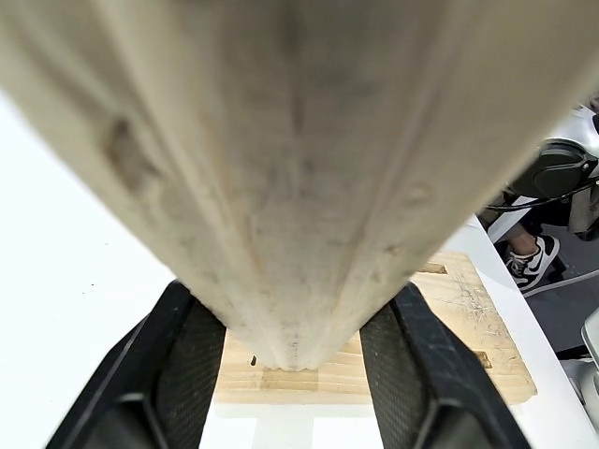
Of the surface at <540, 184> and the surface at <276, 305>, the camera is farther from the surface at <540, 184>.
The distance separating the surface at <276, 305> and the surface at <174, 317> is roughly 22mm.
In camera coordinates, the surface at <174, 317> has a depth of 62mm.
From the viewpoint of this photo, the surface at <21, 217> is 255mm away.
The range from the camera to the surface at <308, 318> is 70mm.
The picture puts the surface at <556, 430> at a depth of 235mm.
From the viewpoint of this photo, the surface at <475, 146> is 35mm away.
